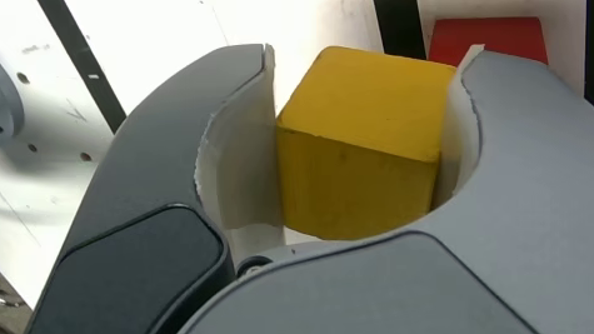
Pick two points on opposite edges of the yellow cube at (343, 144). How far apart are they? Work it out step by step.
True size ~ 3.7 cm
Edges: (277, 134), (439, 159)
Size in pixels = sqrt((439 - 277)**2 + (159 - 134)**2) = 164 px
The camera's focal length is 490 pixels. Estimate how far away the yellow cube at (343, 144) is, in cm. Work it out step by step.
Depth = focal length * true size / size in pixels = 490 * 3.7 / 164 = 11.1 cm
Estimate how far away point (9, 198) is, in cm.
43.0
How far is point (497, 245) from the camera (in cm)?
6.0
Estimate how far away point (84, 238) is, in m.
0.072
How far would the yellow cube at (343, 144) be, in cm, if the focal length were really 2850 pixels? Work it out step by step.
Depth = focal length * true size / size in pixels = 2850 * 3.7 / 164 = 64.3 cm
